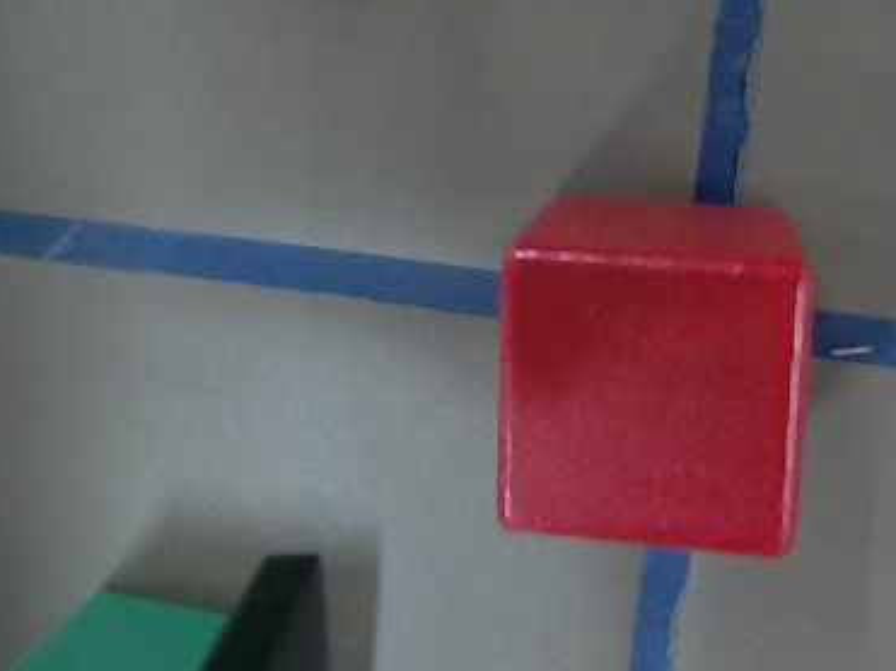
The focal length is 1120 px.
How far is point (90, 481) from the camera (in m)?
0.25
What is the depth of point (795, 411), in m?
0.18
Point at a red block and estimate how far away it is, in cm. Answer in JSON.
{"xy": [653, 319], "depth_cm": 18.2}
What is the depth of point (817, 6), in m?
0.22
